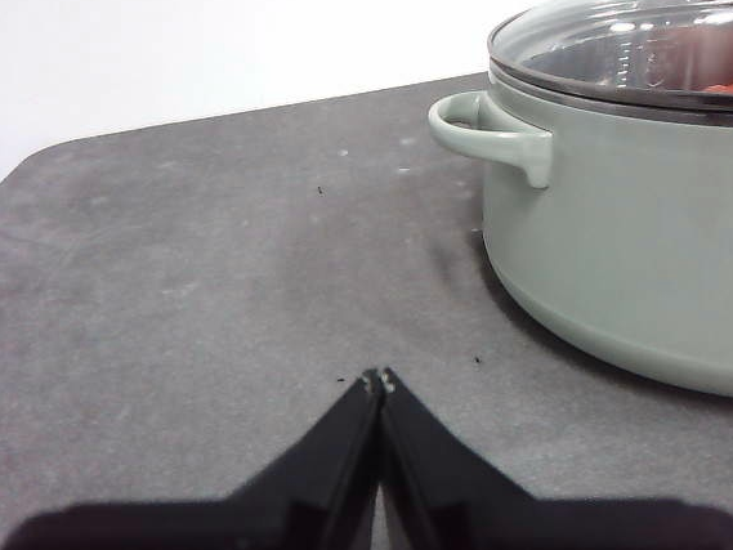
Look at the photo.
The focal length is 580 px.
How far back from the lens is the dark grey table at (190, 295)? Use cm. 40.1 cm or so.
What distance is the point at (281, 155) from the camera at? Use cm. Its depth is about 60.7 cm.
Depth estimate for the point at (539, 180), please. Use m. Around 0.247 m.
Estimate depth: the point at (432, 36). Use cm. The camera is 75.5 cm from the point at (432, 36).
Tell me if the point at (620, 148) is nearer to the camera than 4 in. nope
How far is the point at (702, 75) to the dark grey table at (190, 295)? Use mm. roughly 352 mm
